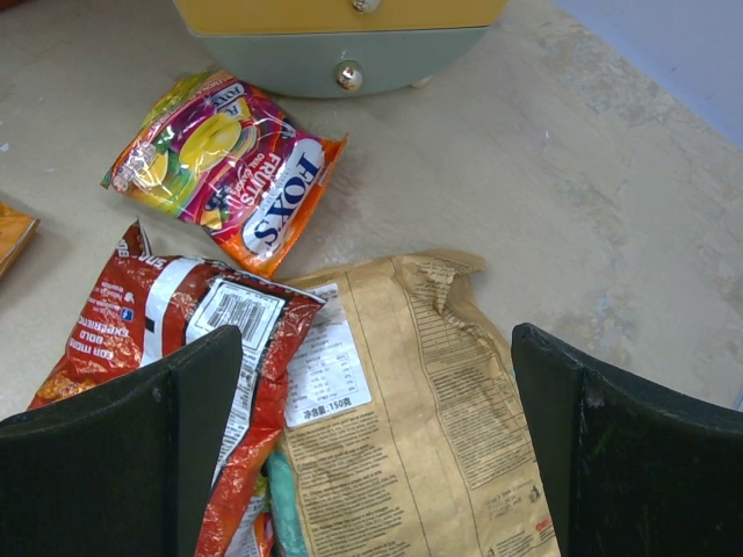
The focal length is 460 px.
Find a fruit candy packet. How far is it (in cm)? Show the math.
Location: (217, 157)
Endpoints: (146, 117), (310, 213)
Apparent size = sqrt((310 - 146)**2 + (213 - 117)**2) = 190 px
Physical size ~ 14.5 cm
Depth = focal length * physical size / apparent size = 460 * 14.5 / 190 = 35.1 cm
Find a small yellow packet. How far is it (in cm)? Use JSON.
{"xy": [16, 225], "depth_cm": 31.7}
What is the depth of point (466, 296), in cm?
38.4
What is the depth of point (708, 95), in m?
0.483
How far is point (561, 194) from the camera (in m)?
0.433
